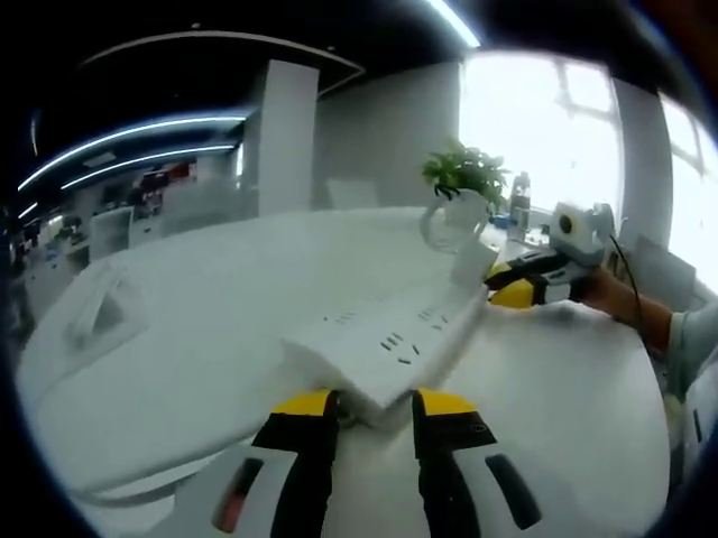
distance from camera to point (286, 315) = 244 mm
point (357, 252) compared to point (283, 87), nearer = point (357, 252)
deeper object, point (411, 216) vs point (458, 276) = point (411, 216)
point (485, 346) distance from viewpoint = 206 mm
